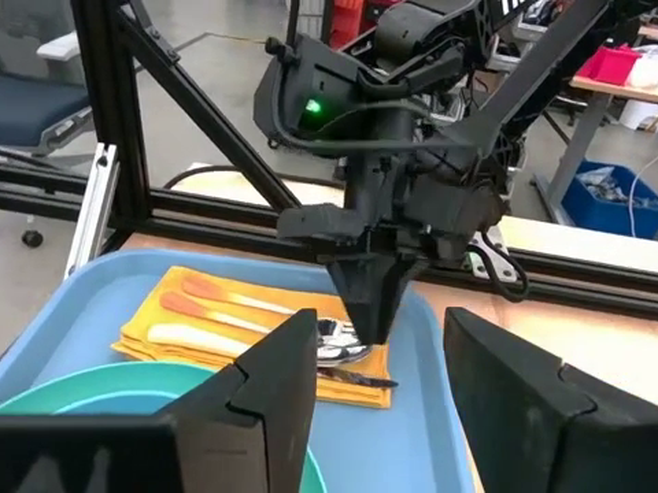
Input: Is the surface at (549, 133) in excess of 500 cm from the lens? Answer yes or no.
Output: no
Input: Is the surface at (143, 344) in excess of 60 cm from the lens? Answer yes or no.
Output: no
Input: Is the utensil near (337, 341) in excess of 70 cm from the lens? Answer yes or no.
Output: no
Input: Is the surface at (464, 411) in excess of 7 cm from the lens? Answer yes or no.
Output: yes
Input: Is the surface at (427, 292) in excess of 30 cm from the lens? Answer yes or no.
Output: yes
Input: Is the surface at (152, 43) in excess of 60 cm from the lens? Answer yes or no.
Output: no
